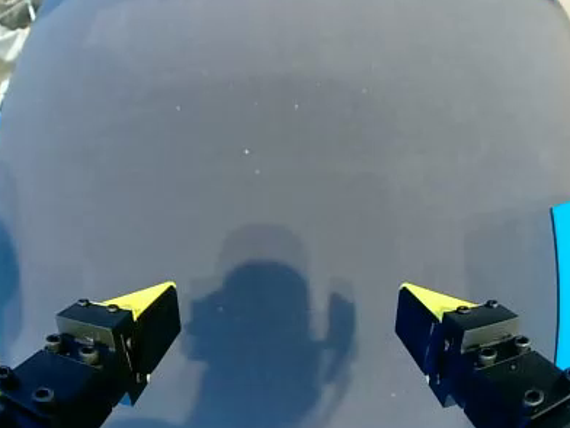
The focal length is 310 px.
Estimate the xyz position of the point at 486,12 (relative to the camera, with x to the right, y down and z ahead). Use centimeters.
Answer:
(28.9, -27.5, 29.2)

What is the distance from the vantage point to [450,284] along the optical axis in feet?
0.784

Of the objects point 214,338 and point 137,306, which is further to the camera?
point 214,338

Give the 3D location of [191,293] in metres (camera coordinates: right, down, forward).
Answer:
(-0.073, 0.064, 0.228)

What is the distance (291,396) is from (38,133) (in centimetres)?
34.9

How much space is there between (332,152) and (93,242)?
0.724 ft

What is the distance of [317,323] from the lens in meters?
0.230

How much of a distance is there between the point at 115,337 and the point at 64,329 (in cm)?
1.8

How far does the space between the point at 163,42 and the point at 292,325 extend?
0.949ft

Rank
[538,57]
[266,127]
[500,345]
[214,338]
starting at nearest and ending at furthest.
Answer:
[500,345] < [214,338] < [266,127] < [538,57]

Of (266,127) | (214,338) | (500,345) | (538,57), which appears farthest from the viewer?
(538,57)

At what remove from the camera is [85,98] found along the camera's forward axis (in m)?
0.244

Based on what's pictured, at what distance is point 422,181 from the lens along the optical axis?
0.822 feet

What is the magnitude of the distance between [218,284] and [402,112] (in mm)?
220

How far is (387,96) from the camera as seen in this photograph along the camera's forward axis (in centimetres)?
26.0

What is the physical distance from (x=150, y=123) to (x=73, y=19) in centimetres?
21.6

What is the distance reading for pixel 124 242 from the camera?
23.0 centimetres

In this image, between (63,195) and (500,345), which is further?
(63,195)

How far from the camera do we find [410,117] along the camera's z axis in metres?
0.258

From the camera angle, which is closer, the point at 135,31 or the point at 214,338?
the point at 214,338

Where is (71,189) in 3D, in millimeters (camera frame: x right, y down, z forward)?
(-196, -16, 232)

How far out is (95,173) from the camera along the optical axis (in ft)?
0.773

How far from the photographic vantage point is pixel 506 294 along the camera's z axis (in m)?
0.240
